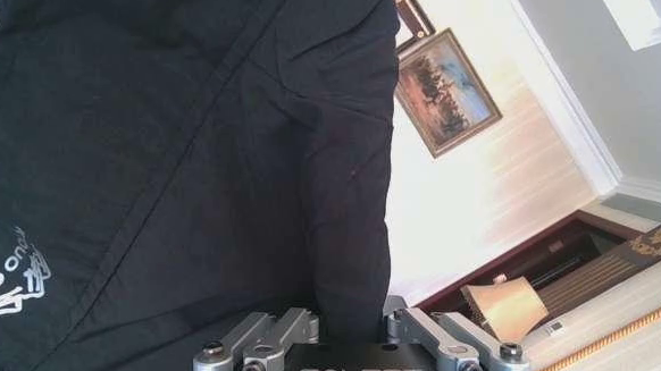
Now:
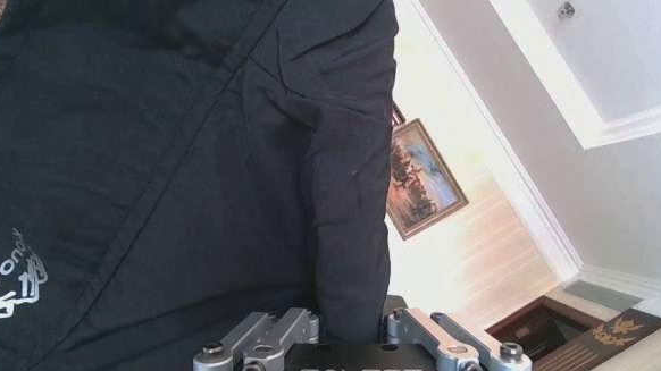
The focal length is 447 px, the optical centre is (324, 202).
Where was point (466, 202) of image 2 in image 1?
[499, 116]
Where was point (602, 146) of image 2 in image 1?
[654, 46]
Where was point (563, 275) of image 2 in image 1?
[601, 188]
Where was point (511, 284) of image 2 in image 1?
[545, 199]
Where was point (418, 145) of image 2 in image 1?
[449, 58]
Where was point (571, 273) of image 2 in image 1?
[609, 186]
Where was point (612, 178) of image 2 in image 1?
out of view
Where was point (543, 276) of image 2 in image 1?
[579, 190]
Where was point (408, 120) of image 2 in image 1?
[438, 31]
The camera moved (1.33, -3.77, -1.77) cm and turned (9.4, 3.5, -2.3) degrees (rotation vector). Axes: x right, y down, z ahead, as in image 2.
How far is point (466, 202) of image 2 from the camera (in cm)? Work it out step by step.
Match in image 1: (499, 116)
Lens distortion: small
Corrected for the turn = (499, 116) rotated by (-9.4, -3.5, 2.3) degrees = (467, 198)
Parallax in y = 198 − 202 = -4 px, too small to triangulate
Depth by eye ≈ 366.0 cm
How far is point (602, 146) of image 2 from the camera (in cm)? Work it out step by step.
Match in image 1: (654, 46)
Lens distortion: small
Corrected for the turn = (654, 46) rotated by (-9.4, -3.5, 2.3) degrees = (606, 141)
Parallax in y = 141 − 146 = -5 px, too small to triangulate
Depth by eye ≈ 249.6 cm
